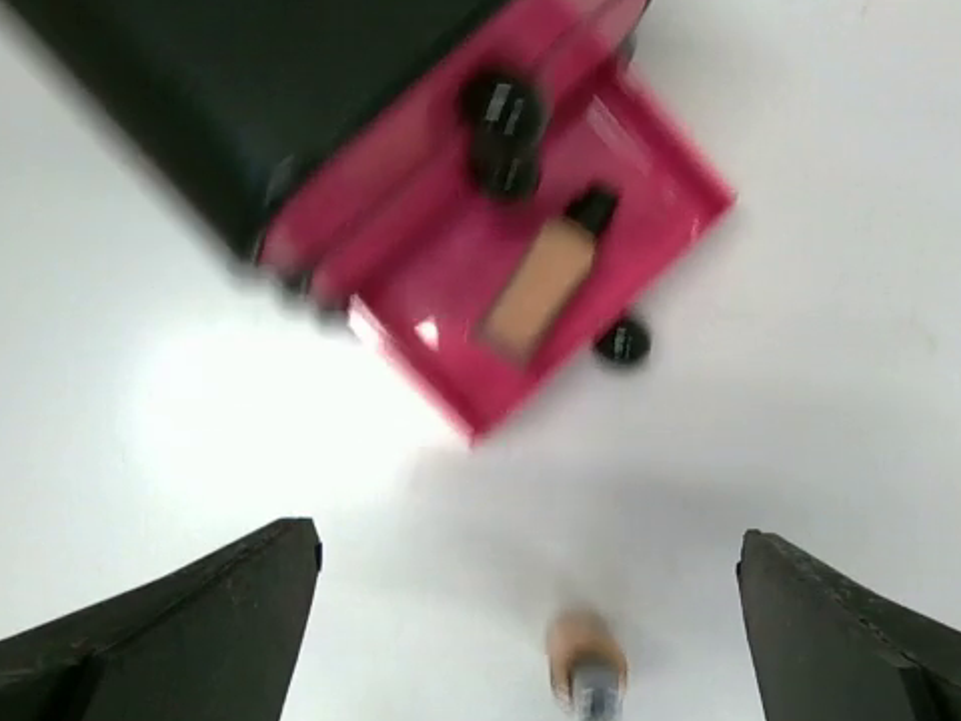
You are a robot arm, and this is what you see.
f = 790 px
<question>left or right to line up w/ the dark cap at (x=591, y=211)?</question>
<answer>right</answer>
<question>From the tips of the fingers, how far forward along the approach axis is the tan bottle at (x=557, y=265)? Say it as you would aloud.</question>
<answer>twenty-two centimetres</answer>
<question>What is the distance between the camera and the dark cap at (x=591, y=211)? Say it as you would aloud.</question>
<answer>thirty-seven centimetres</answer>
